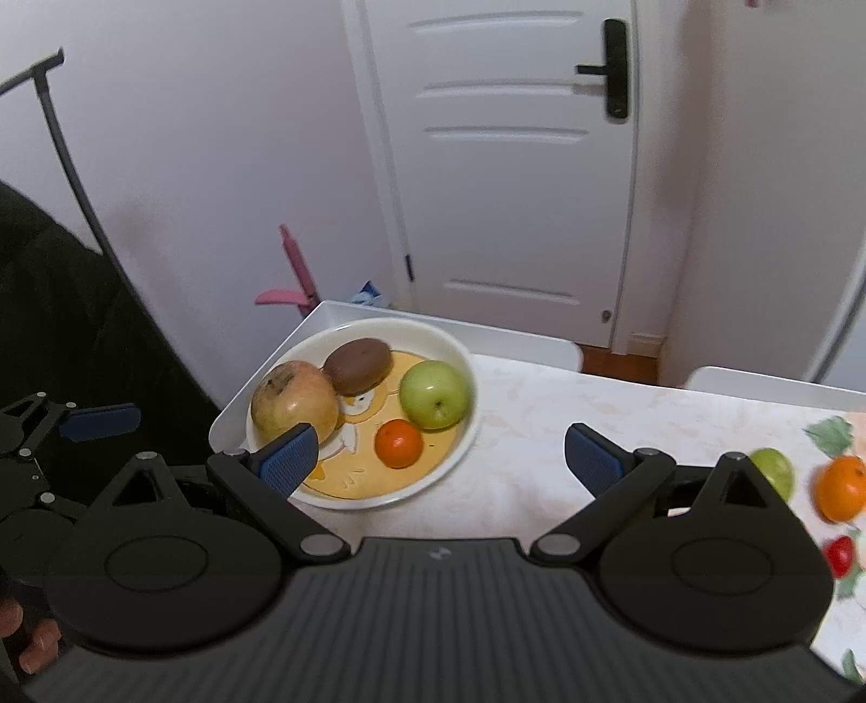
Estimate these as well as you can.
[request] which is bigger, the green apple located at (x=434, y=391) or the tomato located at (x=398, y=443), in real life? Answer in JSON.
[reply] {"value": "green apple"}
[request] Given the location of the green apple located at (x=434, y=391), what camera-frame translation (left/right, up/down, forward/back) would bring the tomato located at (x=398, y=443) to it? (in centimeters) Roughly is fine. Positive means right and up and forward. Answer in JSON.
[reply] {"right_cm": 3, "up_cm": 4, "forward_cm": 1}
